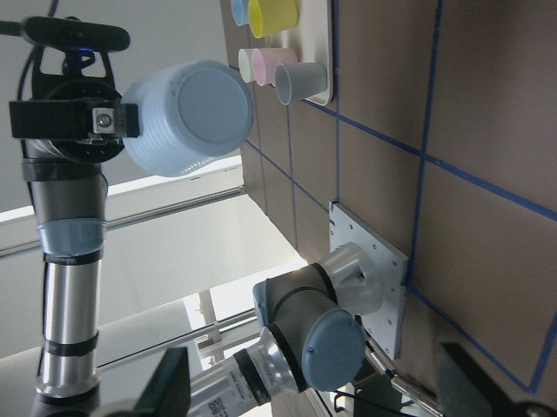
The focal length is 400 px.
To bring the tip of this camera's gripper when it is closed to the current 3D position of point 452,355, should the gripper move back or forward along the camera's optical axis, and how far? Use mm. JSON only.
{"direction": "back", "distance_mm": 26}

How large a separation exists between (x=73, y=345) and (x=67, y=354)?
0.016 m

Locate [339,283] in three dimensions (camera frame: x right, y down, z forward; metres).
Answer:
(0.105, 0.146, 0.755)

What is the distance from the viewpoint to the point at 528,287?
0.473m

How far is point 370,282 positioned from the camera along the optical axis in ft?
2.519

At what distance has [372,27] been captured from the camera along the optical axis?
0.607m

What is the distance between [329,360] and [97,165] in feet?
1.321

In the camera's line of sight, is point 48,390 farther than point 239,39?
No

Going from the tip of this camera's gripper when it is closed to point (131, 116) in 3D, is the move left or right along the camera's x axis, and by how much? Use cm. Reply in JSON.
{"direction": "left", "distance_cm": 12.6}

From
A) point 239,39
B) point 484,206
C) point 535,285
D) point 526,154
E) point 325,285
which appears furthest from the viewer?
point 239,39

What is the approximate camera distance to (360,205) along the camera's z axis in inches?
31.16

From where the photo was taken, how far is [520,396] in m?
0.535

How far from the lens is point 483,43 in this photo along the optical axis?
1.441 ft

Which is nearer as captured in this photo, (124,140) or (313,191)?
(124,140)

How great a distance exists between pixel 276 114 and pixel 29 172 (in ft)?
2.386

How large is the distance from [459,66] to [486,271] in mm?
264

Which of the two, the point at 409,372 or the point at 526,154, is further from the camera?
the point at 409,372

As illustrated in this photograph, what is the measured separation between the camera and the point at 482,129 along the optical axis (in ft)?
1.549

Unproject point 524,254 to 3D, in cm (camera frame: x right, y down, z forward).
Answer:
(27.9, 5.6, 46.5)

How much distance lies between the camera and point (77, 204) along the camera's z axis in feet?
1.472

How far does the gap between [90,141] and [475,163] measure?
43.0cm

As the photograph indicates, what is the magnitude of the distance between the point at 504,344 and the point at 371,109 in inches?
15.75

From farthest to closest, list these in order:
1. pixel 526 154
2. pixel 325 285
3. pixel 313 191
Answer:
1. pixel 313 191
2. pixel 325 285
3. pixel 526 154

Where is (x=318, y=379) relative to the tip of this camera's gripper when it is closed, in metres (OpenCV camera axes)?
(0.038, 0.186, 0.410)

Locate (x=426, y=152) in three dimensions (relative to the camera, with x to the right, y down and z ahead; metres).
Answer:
(0.203, -0.076, 0.575)

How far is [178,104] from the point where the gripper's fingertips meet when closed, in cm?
20.8

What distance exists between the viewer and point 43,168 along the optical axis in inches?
16.95
